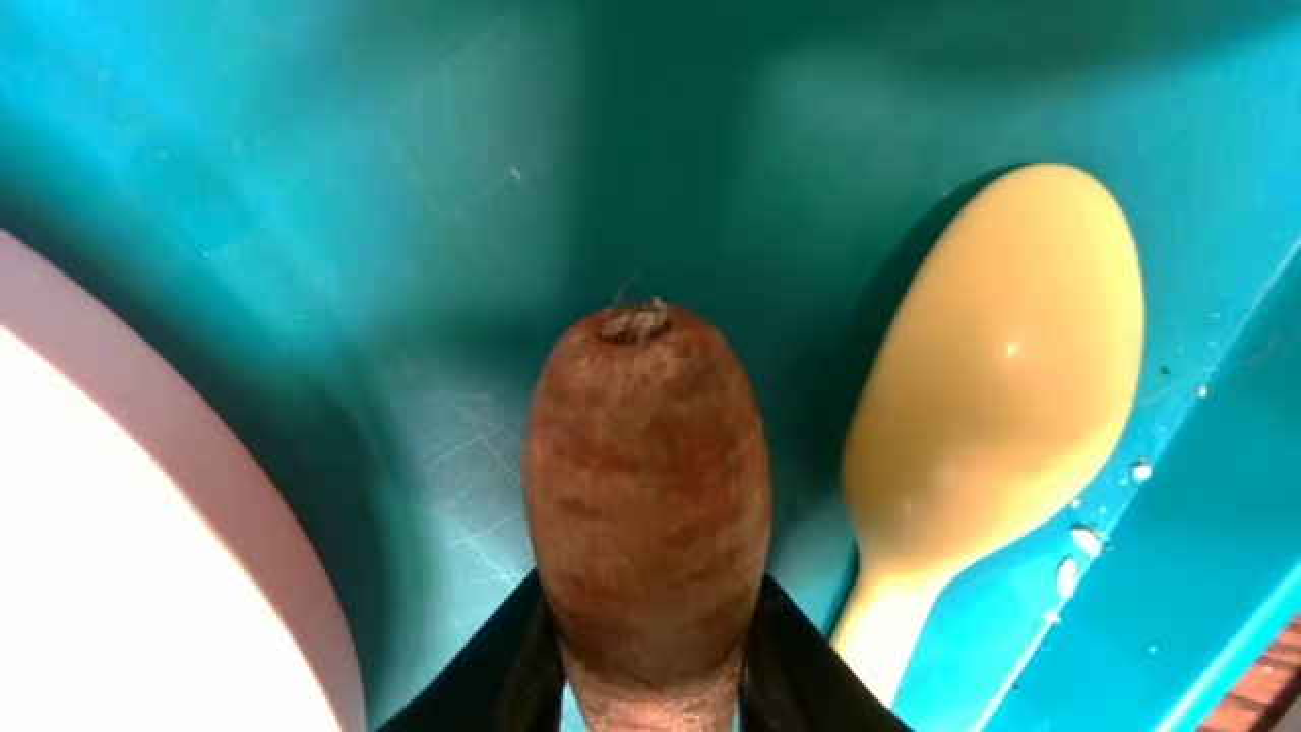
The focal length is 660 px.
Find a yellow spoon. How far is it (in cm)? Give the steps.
Location: (990, 415)
Edge pixels: (869, 381), (1082, 487)
Size in the image = √((1082 − 869)² + (487 − 381)²) = 238 px
Physical size ≈ 3.0 cm
Depth = focal length × physical size ÷ size in the image = 660 × 3.0 ÷ 238 = 8.3 cm
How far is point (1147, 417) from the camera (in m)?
0.09
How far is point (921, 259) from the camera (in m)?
0.08
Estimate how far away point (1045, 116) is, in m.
0.07
